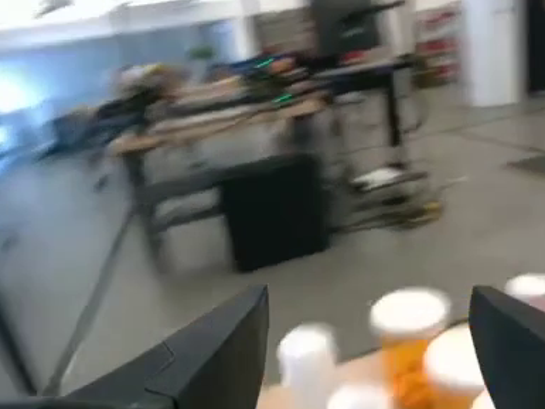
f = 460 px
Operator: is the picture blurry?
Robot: yes, the whole picture looks pretty blurry.
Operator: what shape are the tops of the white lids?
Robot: round
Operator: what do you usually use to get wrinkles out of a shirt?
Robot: an iron
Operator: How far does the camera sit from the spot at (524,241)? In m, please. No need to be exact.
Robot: 2.2
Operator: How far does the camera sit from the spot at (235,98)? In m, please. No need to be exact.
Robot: 3.1
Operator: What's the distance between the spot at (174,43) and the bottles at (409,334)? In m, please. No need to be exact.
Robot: 4.3
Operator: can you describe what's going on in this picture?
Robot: it's a blurry view of a big indoor space with a grey floor and a cluttered wooden-topped table in the background. up close, two dark gripper fingers point toward some bottles with white lids, and at least one of the bottles is orange.
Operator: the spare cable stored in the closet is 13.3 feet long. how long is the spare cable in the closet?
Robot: 13.3 feet
